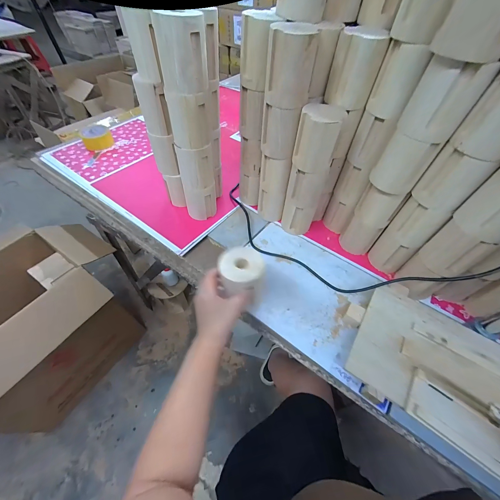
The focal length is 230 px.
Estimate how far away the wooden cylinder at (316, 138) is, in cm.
43.8
